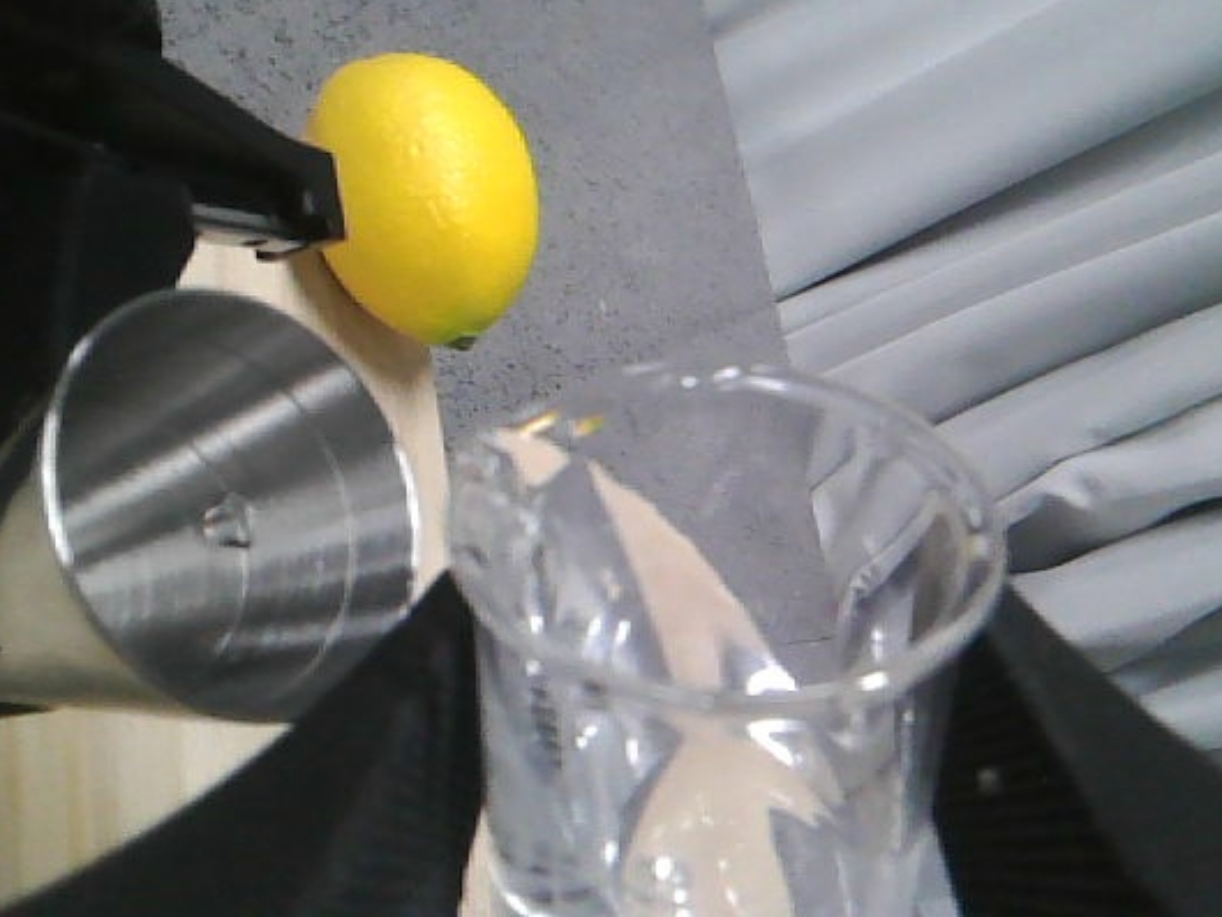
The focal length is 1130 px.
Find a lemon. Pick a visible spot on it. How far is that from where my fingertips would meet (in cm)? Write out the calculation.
Where the fingertips would meet: at (729, 645), depth ≈ 11.7 cm
Lemon: at (433, 167), depth ≈ 30.2 cm
Forward = object depth − fingertip depth = 30.2 − 11.7 = 18.5 cm
Right of the fingertips ≈ -7.8 cm
Down from the fingertips ≈ -7.7 cm
Straight-line distance = √(forward² + right² + down²) = √(18.5² + (-7.8)² + (-7.7)²) = 21.5 cm
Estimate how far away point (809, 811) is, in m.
0.10
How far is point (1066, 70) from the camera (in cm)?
61.6
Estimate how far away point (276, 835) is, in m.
0.07
